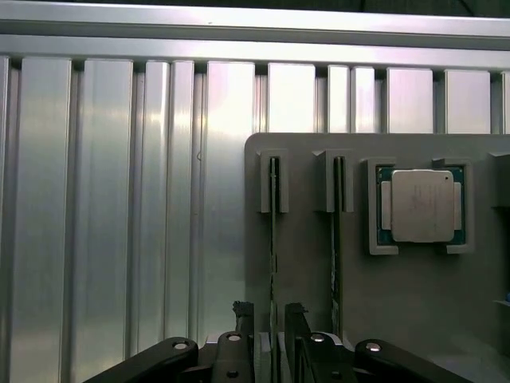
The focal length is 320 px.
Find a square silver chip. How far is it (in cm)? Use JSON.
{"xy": [422, 193], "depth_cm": 18.4}
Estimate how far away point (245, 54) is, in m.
0.205
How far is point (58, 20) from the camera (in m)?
0.199
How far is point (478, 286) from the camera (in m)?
0.198
